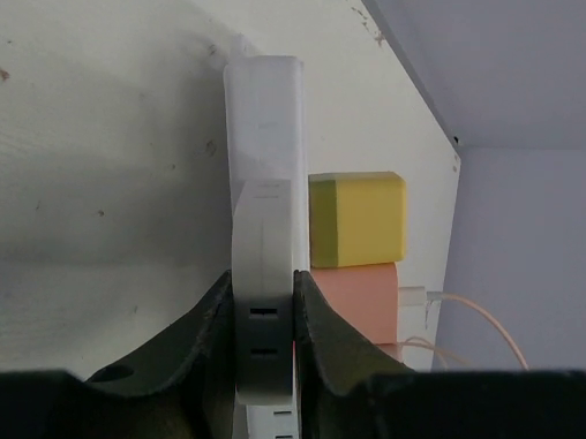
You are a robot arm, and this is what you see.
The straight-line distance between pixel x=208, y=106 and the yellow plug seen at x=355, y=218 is 8.8 cm.
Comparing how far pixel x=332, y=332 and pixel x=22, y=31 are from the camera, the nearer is pixel x=332, y=332.
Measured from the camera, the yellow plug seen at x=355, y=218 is 21.3 cm away.
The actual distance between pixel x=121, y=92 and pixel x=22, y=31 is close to 4.0 cm.
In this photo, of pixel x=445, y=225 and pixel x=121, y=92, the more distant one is pixel x=445, y=225.
